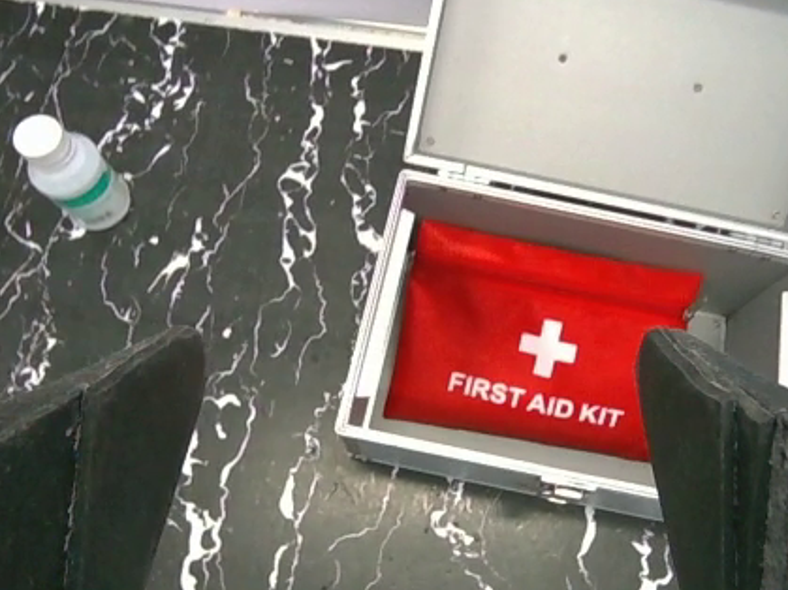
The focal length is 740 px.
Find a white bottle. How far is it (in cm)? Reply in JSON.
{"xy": [68, 170], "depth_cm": 47.1}
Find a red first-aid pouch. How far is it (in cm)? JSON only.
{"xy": [523, 333], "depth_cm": 48.0}
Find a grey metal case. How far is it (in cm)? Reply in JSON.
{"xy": [640, 89], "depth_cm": 45.9}
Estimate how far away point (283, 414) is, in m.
0.50
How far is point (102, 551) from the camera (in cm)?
10.3
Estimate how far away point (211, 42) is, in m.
0.60
